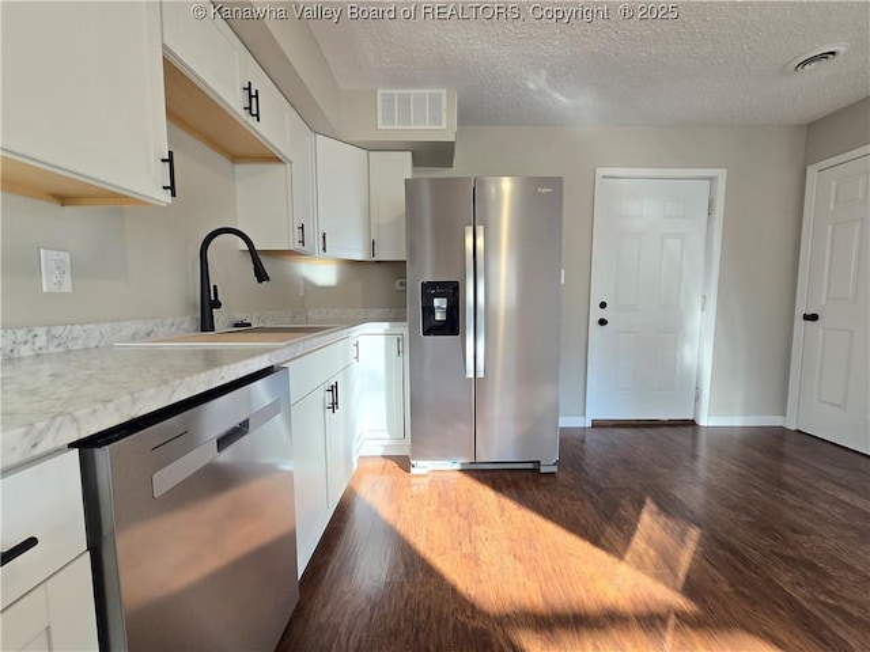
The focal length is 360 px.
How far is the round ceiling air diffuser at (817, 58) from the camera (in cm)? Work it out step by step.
Edges: (788, 68), (847, 47)
Physical size: about 35.9 cm
Apparent size = sqrt((847 - 788)^2 + (68 - 47)^2) = 63 px
Depth = focal length * physical size / apparent size = 360 * 35.9 / 63 = 205.1 cm
